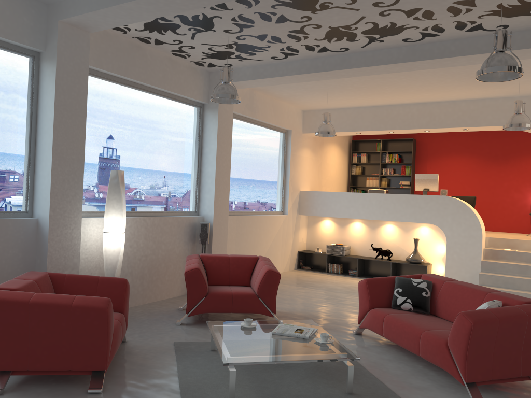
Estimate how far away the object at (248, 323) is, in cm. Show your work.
Edges: (240, 324), (256, 324)
True size ≈ 15.2 cm
Size in the image = 256 − 240 = 16 px
Focal length ≈ 460 px
Depth = focal length × true size / size in the image = 460 × 15.2 / 16 = 437.0 cm
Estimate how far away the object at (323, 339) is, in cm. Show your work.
Edges: (315, 340), (333, 340)
True size ≈ 16.2 cm
Size in the image = 333 − 315 = 18 px
Depth = focal length × true size / size in the image = 460 × 16.2 / 18 = 414.0 cm
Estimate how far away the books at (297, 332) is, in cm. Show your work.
Edges: (274, 328), (313, 333)
True size ≈ 36.1 cm
Size in the image = √((313 − 274)² + (333 − 328)²) = 39 px
Depth = focal length × true size / size in the image = 460 × 36.1 / 39 = 425.8 cm
